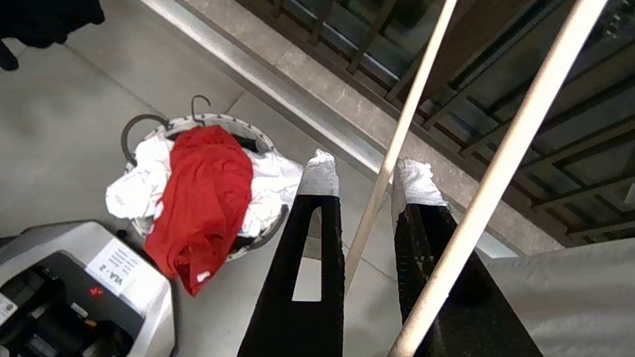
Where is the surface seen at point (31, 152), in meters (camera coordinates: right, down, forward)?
(-0.874, -0.079, 1.346)

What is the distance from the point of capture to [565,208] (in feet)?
3.979

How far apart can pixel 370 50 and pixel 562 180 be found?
61.5 centimetres

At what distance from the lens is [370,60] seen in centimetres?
121.8

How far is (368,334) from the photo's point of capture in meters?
1.432

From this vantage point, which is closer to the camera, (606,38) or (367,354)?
(606,38)

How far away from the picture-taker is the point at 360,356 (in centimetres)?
141.3

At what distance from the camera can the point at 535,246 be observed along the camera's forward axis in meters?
1.271

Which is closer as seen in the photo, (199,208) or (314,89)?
(199,208)

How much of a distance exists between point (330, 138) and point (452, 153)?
16.08 inches

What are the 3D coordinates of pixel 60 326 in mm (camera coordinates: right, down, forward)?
(-622, 361, 1055)

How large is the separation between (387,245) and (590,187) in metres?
0.654

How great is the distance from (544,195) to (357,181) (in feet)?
1.951

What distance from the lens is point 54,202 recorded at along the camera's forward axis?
4.349 feet

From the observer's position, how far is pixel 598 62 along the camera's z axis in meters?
0.789

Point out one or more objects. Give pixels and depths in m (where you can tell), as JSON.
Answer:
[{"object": "hanger", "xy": [193, 115]}, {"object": "garment", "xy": [204, 200], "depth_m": 1.013}]

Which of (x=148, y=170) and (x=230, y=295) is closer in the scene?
(x=148, y=170)

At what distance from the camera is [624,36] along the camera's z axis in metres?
0.728
